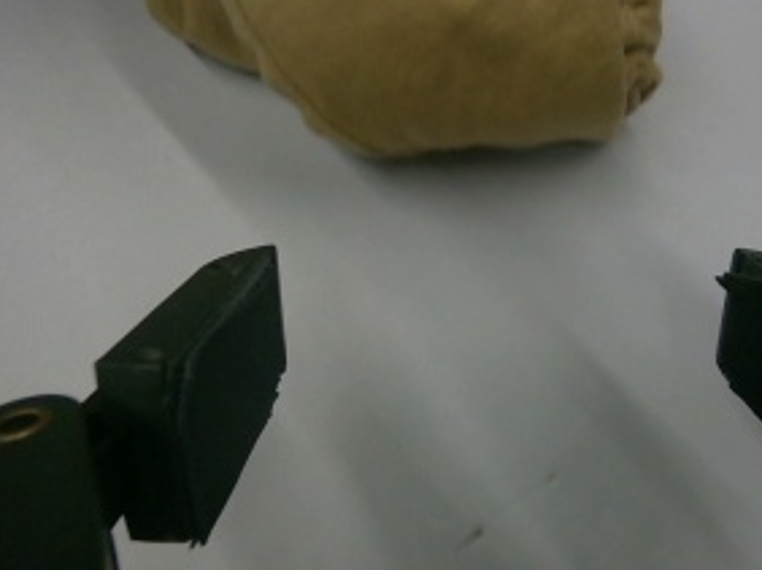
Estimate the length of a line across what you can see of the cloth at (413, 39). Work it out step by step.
Real size ≈ 11.7 cm
Edges: (185, 39), (657, 39)
Apparent size = 657 - 185 = 472 px
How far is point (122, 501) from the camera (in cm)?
6.3
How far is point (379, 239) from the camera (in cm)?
13.9
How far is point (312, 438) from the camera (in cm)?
11.8
